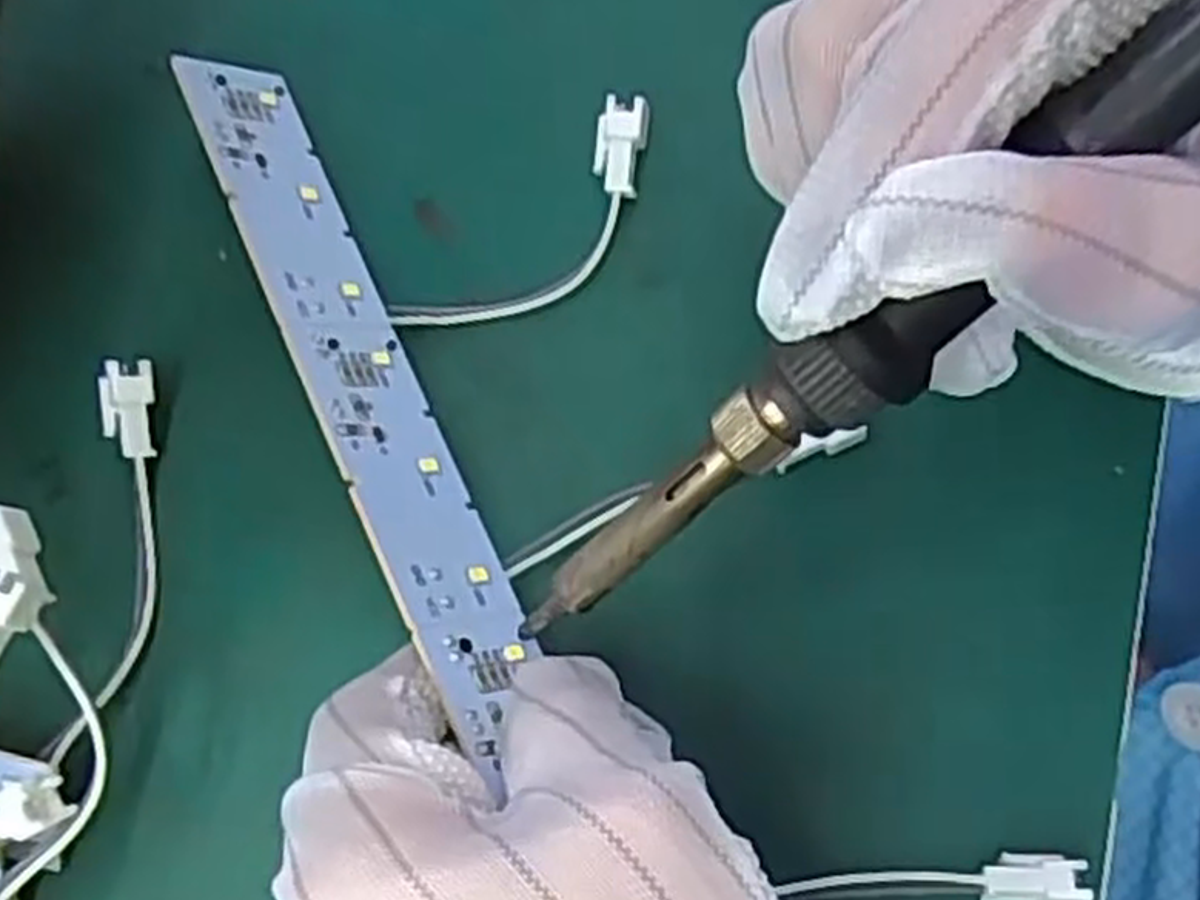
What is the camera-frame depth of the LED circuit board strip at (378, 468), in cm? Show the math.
Opposite edges: (179, 55), (499, 784)
Physical size across the line of sight ≈ 15.2 cm
Size in pixels = √((499 − 179)² + (784 − 55)²) = 796 px
Focal length ≈ 1220 px
Distance from the camera = focal length × physical size ÷ size in pixels = 1220 × 15.2 ÷ 796 = 23.3 cm
